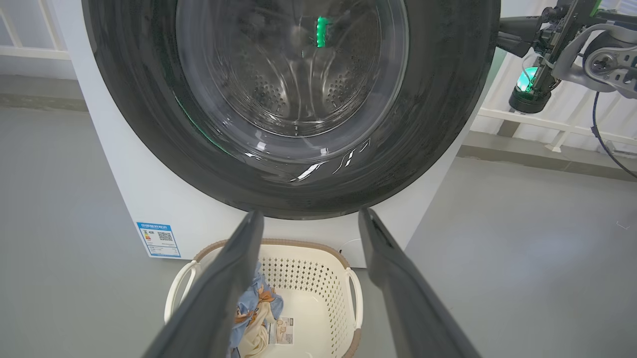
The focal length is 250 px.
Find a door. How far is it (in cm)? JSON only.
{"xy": [438, 124], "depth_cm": 31.7}
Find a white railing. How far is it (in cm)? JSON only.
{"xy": [547, 127], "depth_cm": 120.4}
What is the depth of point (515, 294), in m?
0.585
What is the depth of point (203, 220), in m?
0.456
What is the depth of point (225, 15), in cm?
30.5
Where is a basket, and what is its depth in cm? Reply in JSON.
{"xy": [319, 268], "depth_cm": 48.9}
